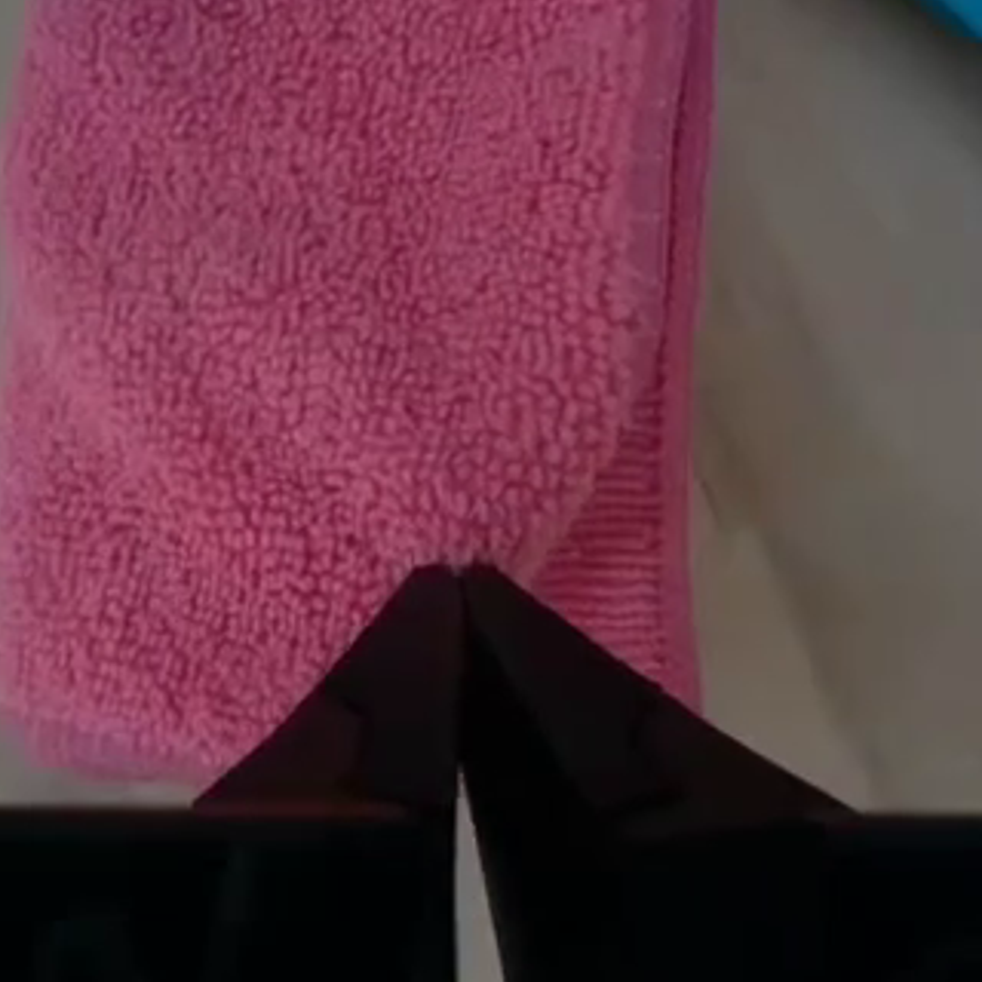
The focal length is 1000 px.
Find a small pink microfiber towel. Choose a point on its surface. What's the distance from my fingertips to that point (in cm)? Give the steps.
Where the fingertips would meet: pixel (474, 624), depth: about 11.0 cm
Small pink microfiber towel: pixel (357, 133), depth: about 12.5 cm
Ahead = object depth - fingertip depth = 12.5 - 11.0 = 1.5 cm
Right of the fingertips: about -1.3 cm
Down from the fingertips: about -5.9 cm
Straight-line distance = sqrt(ahead^2 + right^2 + down^2) = sqrt(1.5^2 + (-1.3)^2 + (-5.9)^2) = 6.2 cm
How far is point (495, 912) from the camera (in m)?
0.09
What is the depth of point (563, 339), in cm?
11.4
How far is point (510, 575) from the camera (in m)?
0.11
